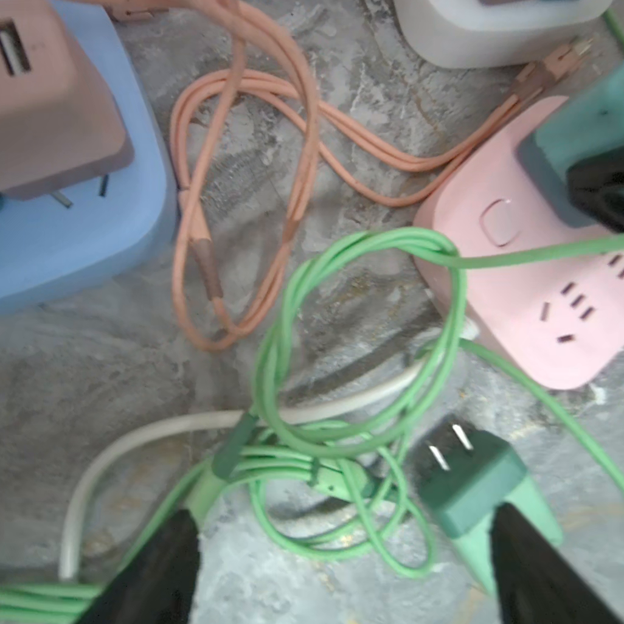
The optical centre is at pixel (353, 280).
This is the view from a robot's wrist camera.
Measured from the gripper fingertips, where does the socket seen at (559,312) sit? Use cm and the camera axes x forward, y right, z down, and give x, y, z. (7.1, 8.7, -4.3)
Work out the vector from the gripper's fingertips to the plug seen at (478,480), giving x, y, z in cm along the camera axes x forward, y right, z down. (6.6, 5.3, 1.8)
